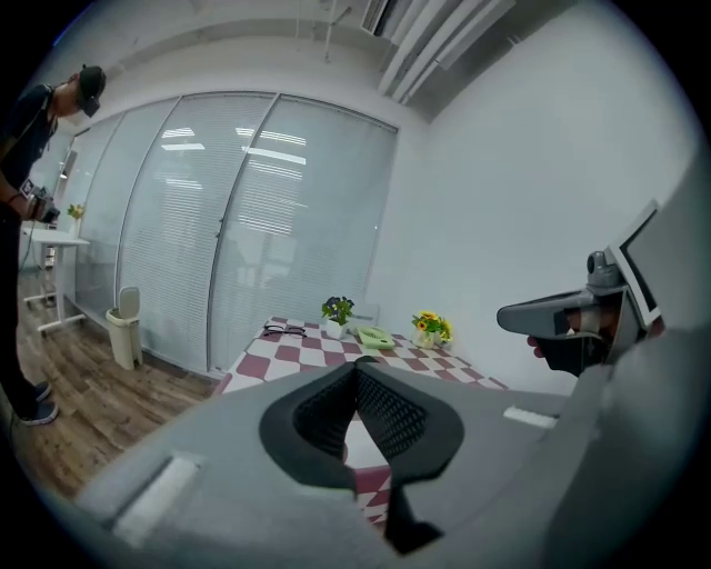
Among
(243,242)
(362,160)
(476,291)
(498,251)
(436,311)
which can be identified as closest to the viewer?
(498,251)

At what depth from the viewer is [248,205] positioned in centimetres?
95.8

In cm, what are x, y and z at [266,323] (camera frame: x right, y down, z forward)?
(-33.2, 14.9, 56.9)

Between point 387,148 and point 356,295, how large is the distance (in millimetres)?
1235

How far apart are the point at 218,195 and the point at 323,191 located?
74.8cm

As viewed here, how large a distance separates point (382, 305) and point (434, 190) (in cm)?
92.1

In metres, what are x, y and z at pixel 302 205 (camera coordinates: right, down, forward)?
(-0.362, -0.537, 1.054)

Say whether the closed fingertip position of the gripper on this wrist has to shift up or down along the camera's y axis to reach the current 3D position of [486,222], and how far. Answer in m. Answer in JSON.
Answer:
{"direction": "up", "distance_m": 0.336}

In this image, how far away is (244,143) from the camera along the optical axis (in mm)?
878

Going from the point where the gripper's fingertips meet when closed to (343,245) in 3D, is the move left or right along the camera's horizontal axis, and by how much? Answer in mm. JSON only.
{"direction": "left", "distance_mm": 92}

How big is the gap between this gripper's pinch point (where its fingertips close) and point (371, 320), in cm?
110.1

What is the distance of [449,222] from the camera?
0.870 m

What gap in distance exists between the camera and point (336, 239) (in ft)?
3.722

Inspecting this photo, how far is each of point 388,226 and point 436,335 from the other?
0.839 meters

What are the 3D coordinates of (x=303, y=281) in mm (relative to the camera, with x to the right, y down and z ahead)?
(-353, -13, 1108)

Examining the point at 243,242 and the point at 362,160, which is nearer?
the point at 243,242

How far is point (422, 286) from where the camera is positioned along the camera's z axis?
3.279 ft

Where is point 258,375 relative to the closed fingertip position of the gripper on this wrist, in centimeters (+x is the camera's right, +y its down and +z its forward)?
(-21.3, 13.9, 18.9)

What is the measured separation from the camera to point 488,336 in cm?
54.1

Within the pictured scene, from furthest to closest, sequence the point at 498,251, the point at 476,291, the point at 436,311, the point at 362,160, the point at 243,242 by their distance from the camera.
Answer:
the point at 362,160, the point at 243,242, the point at 436,311, the point at 476,291, the point at 498,251

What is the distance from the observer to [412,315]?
40.62 inches

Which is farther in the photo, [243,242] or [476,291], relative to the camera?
[243,242]

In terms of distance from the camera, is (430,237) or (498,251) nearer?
(498,251)

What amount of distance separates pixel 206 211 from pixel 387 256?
1.333 meters

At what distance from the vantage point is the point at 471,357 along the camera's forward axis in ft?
1.912

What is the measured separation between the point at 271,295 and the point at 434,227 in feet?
3.818

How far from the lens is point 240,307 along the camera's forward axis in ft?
3.320
